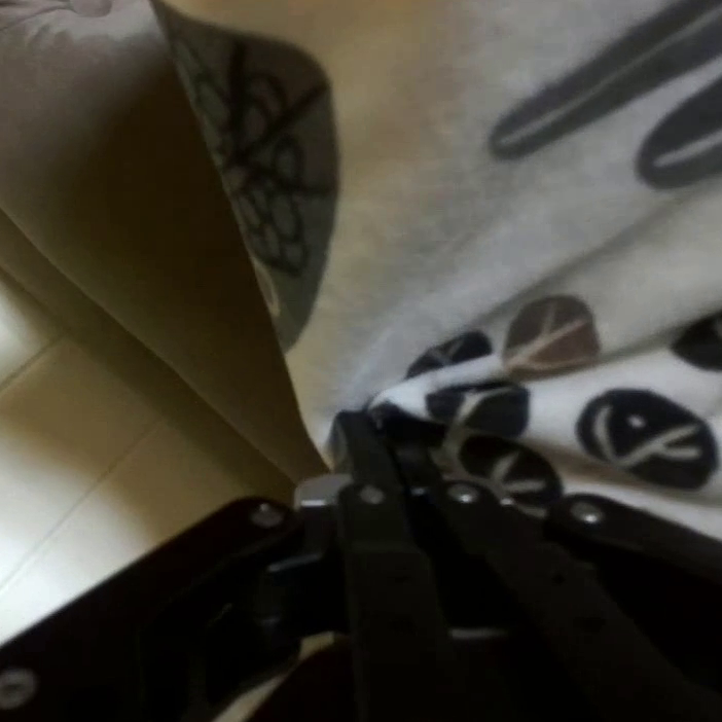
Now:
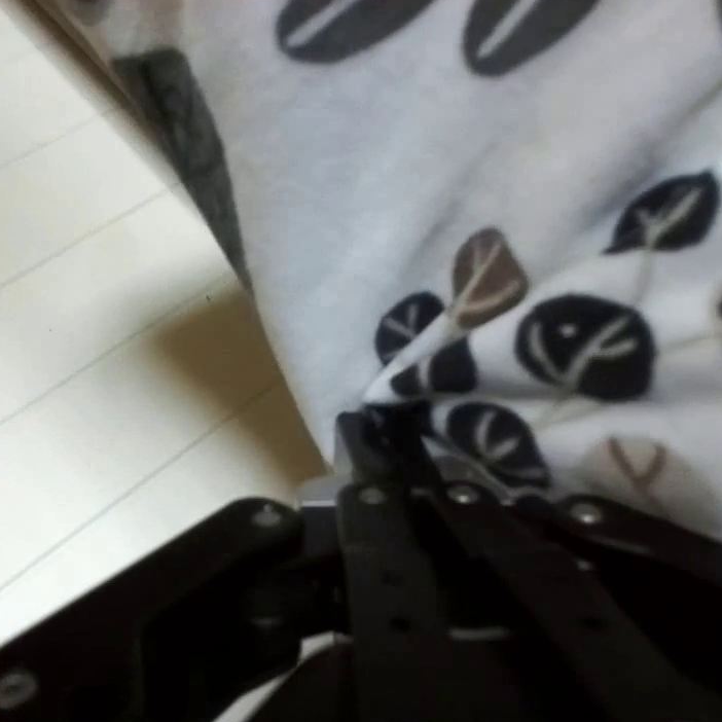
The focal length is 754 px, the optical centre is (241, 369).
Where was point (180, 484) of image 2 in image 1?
out of view
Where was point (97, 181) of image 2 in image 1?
out of view
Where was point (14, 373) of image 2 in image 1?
out of view
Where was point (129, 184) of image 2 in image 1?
out of view
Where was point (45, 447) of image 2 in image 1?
out of view
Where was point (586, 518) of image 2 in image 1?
on the gripper
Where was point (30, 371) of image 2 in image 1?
out of view
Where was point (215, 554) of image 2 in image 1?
on the gripper
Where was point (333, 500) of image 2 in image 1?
on the gripper
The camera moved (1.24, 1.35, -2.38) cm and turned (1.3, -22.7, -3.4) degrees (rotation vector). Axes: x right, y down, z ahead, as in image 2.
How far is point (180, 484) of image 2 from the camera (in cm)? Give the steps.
Same point in image 1: out of view, so can't triangulate
Estimated depth ≈ 46.8 cm
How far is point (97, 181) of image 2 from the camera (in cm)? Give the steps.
Same point in image 1: out of view, so can't triangulate
Estimated depth ≈ 55.4 cm
